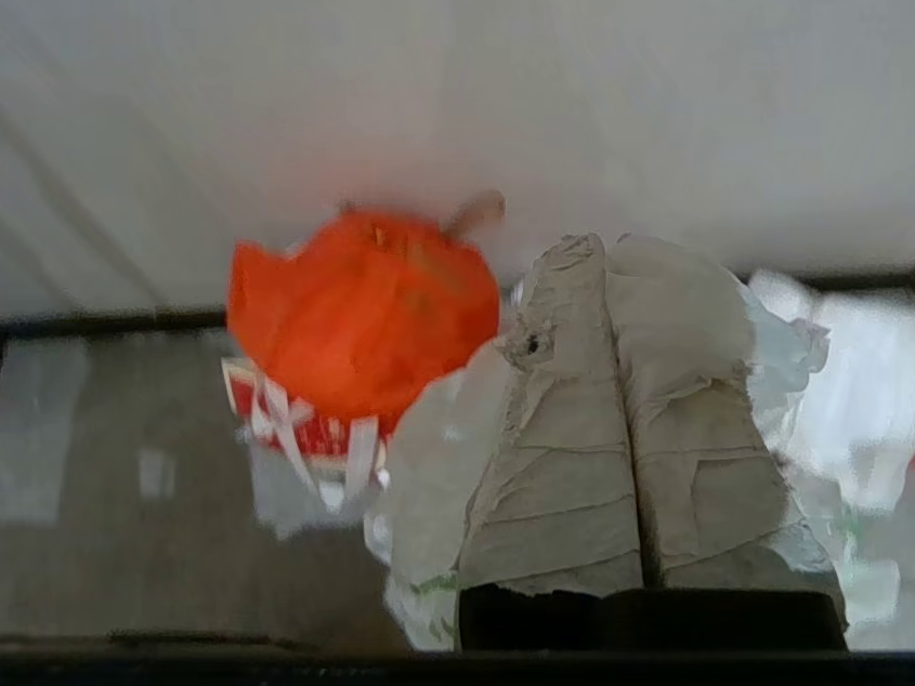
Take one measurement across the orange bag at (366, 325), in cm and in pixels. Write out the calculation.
Actual span ≈ 22.8 cm
Opposite edges: (254, 361), (496, 285)
Span in the image = sqrt((496 - 254)^2 + (361 - 285)^2) = 254 px
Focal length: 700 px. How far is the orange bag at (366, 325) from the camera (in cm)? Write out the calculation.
Distance from the camera = focal length * actual span / span in the image = 700 * 22.8 / 254 = 62.8 cm
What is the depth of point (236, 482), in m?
0.838
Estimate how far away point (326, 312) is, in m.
0.598
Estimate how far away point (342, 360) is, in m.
0.590
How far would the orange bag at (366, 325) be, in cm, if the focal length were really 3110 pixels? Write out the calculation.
Distance from the camera = focal length * actual span / span in the image = 3110 * 22.8 / 254 = 279.2 cm
